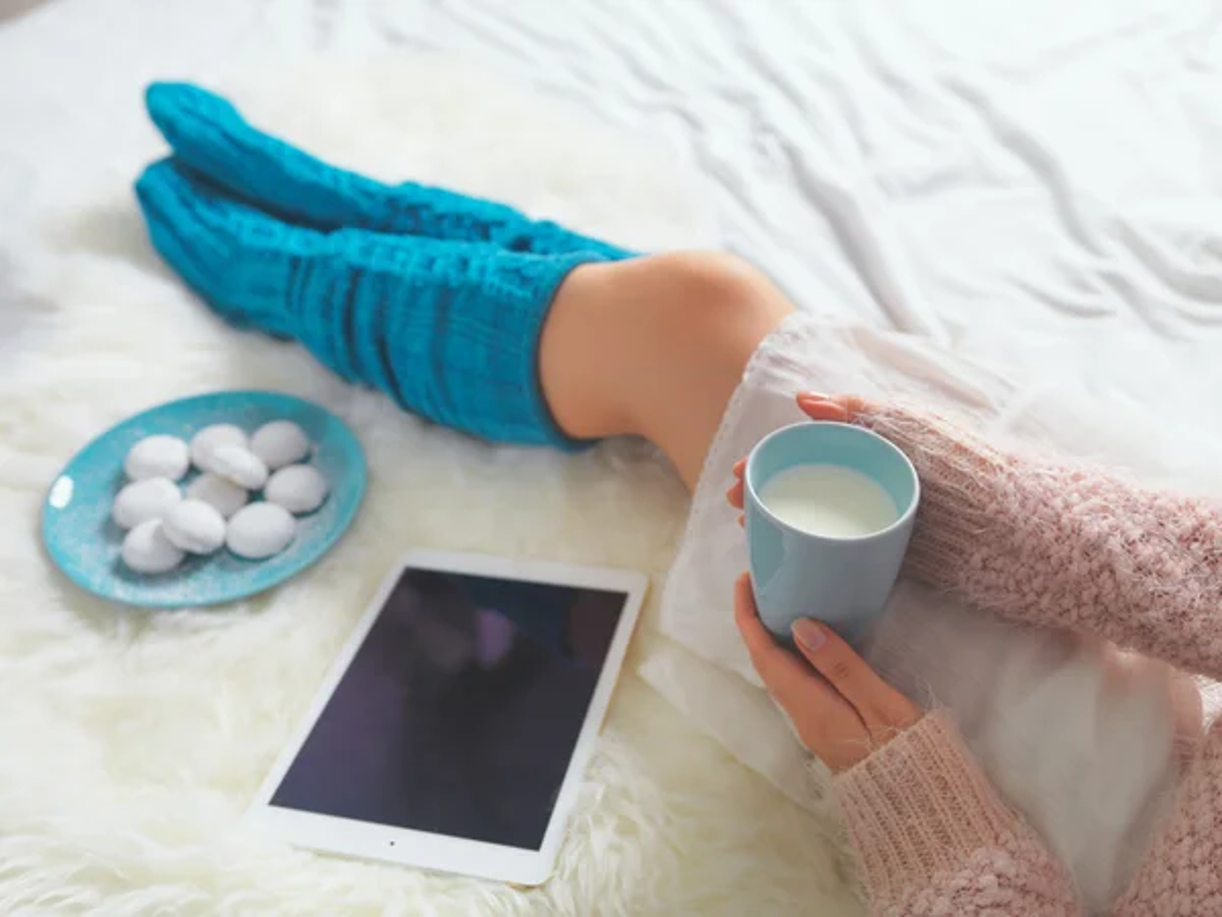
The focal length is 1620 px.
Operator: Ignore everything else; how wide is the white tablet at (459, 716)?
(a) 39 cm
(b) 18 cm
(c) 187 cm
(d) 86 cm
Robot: (b)
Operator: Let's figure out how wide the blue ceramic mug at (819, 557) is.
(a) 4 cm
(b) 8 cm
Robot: (b)
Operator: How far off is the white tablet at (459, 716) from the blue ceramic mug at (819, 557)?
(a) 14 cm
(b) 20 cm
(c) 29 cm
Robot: (c)
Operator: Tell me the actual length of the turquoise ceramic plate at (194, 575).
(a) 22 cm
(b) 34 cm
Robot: (a)
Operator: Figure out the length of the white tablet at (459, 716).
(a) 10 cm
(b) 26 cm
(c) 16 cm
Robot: (b)
